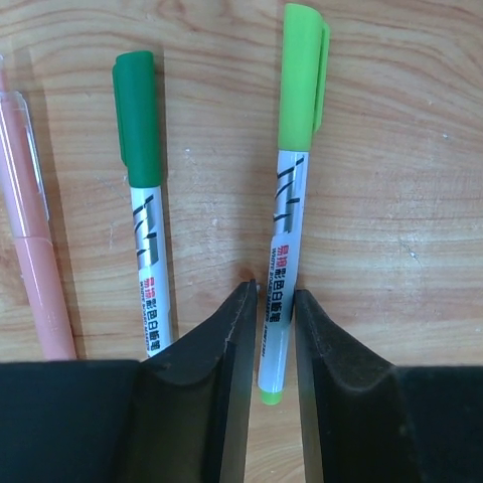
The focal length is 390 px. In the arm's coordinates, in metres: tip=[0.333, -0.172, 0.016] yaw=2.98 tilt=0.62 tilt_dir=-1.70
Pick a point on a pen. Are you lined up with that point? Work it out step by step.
Pen: at (4, 106)
Spot straight below the gripper: (273, 293)
Gap right in the image ≈ -0.085 m
Gap up in the image ≈ 0.065 m
Image right, in the arm's axes = (cos(yaw), sin(yaw)) = (cos(2.98), sin(2.98)) = (-0.987, 0.161)
Image up, in the arm's axes = (-sin(yaw), cos(yaw)) = (-0.161, -0.987)
Move = gap right × image right + gap up × image up = -0.085 × (-0.987, 0.161) + 0.065 × (-0.161, -0.987) = (0.073, -0.078) m
Target = tip + move = (0.333, -0.172) + (0.073, -0.078) = (0.406, -0.250) m
Length of the move = √(0.073² + (-0.078)²) = 0.107 m
Lined up (within 0.02 m)? 0.107 ≥ 0.02, so no
